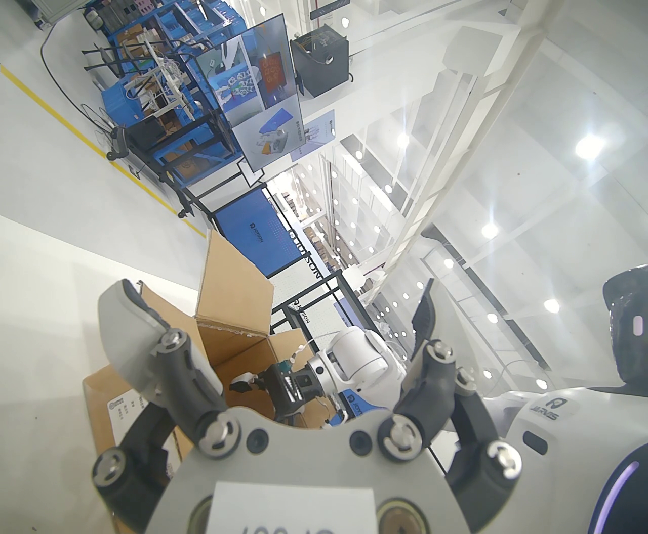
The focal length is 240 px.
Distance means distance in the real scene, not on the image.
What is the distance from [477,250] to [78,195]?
21.057ft

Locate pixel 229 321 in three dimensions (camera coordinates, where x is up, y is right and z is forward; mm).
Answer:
(-75, -121, 361)

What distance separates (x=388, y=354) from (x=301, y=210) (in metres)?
6.117

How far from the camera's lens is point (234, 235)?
382.6cm

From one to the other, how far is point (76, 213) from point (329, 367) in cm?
168.9

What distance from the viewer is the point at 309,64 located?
9.276ft

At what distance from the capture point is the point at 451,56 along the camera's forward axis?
133.09 inches

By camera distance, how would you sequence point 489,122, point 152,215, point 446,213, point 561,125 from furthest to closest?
point 446,213 → point 489,122 → point 561,125 → point 152,215

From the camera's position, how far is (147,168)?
8.438 feet

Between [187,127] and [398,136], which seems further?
[398,136]

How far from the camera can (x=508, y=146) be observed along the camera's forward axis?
3.867 m

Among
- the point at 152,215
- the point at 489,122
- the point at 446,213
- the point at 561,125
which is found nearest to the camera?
the point at 152,215

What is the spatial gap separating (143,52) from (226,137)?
1559mm

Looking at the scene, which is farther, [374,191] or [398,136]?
[374,191]

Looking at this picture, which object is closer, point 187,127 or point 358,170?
point 187,127

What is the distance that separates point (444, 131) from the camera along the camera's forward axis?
13.601 feet

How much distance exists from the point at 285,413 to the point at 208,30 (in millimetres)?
4122

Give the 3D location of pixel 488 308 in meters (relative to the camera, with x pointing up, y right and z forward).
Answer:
(-0.879, 4.259, 5.606)

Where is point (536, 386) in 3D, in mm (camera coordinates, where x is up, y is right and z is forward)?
(-2493, 4931, 4903)

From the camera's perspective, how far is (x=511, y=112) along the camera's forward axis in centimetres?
369.4

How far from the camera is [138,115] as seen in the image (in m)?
2.369

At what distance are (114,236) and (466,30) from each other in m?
4.866

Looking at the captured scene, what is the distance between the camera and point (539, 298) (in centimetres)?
443.4
